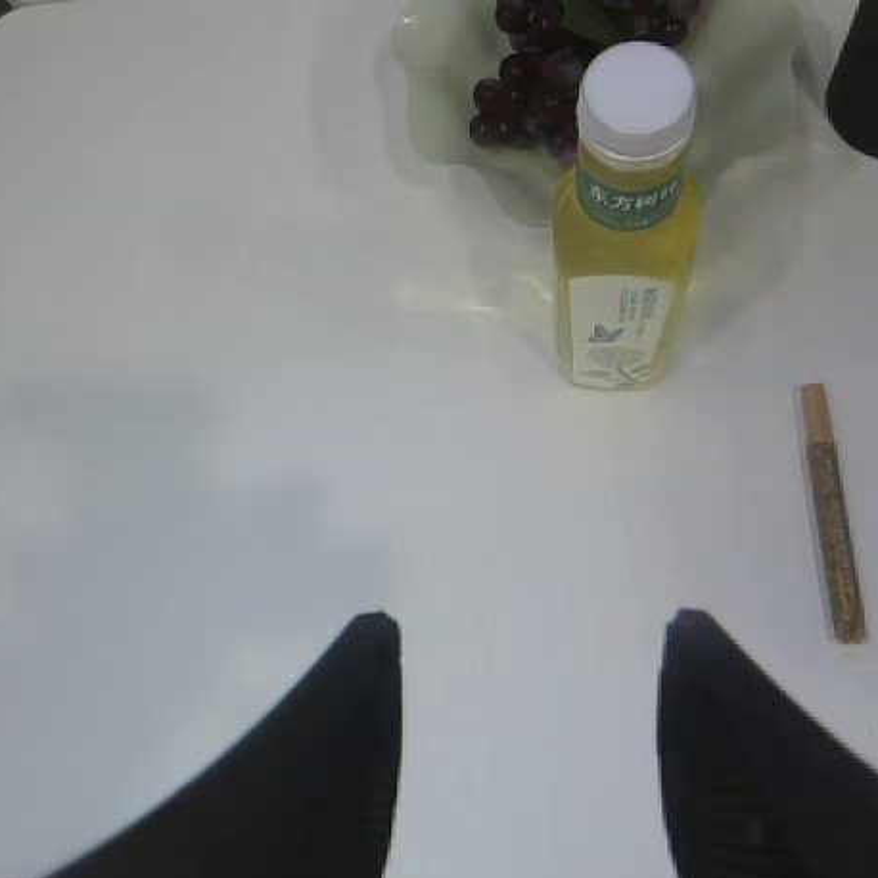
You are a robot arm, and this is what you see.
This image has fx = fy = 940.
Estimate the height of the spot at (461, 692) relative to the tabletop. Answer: approximately 0.0 cm
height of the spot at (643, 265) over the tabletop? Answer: approximately 12.8 cm
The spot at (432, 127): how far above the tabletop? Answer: approximately 4.6 cm
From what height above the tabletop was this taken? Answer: approximately 46.3 cm
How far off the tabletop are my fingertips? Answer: approximately 33.9 cm
